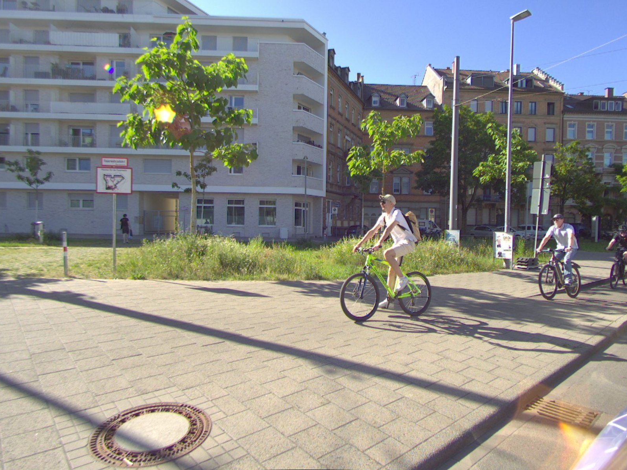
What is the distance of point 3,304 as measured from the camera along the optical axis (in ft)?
18.8

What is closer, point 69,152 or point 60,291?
point 60,291

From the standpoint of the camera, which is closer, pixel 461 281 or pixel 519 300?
pixel 519 300

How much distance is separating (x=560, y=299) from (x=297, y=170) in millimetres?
29061

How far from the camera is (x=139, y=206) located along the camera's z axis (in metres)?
34.3

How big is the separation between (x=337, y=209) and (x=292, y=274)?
27.7m

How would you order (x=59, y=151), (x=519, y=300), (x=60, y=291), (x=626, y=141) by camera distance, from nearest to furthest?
(x=60, y=291) → (x=519, y=300) → (x=59, y=151) → (x=626, y=141)

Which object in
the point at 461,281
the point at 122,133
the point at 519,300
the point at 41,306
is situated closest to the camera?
the point at 41,306

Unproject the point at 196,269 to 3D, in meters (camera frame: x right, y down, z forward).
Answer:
(-2.88, 0.81, 9.56)

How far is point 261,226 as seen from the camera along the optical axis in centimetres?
3453

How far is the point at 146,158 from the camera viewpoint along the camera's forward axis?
3360 centimetres

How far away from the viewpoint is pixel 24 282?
7.39 meters

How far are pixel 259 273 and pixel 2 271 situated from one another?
19.2 feet

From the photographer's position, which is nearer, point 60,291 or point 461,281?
point 60,291

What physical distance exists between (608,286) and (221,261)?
1051 cm

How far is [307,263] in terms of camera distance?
37.5 feet

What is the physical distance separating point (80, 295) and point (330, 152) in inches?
1330

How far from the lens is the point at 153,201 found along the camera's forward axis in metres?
37.4

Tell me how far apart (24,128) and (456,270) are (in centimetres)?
3761

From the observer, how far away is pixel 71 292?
262 inches

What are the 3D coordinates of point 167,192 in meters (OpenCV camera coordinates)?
(-13.76, -3.84, 36.40)

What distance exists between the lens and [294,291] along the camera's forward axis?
295 inches

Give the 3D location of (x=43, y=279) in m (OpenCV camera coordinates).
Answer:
(-5.54, 0.87, 7.93)
